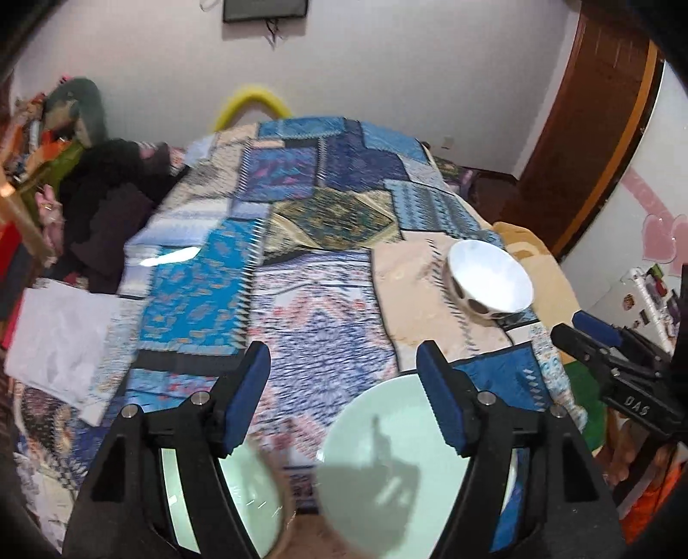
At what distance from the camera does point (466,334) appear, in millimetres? 304 mm.
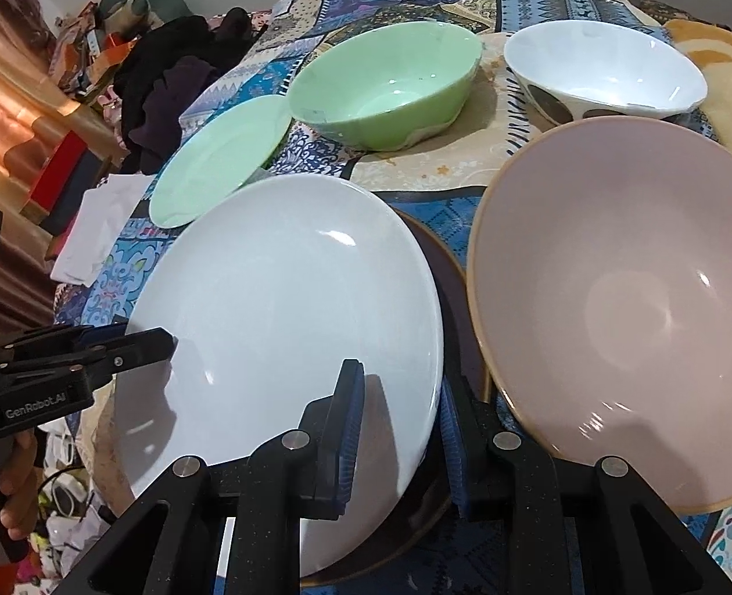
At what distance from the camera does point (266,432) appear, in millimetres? 141 mm.
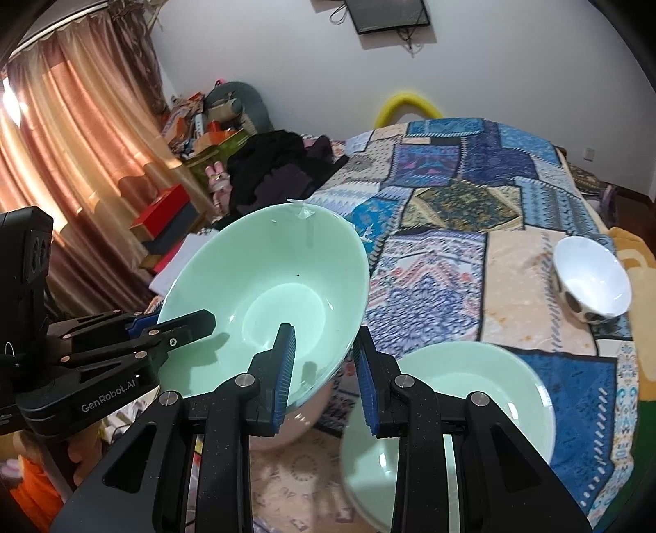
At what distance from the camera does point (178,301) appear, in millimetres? 161 mm.
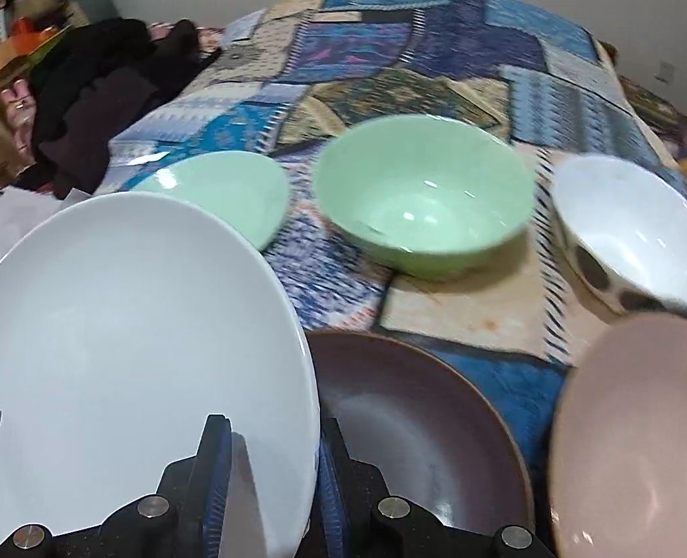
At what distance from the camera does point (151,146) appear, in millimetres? 544 mm.
